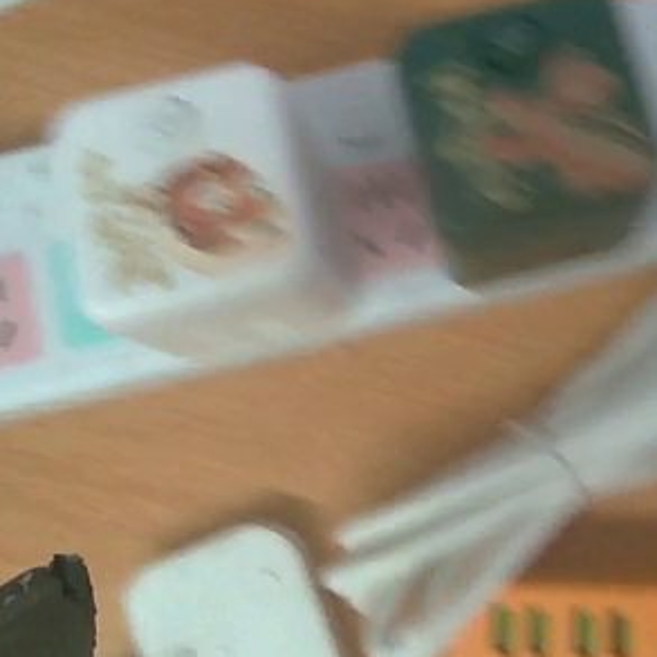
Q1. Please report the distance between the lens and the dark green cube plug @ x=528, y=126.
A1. 202 millimeters

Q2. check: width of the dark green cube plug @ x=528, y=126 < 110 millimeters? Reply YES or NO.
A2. YES

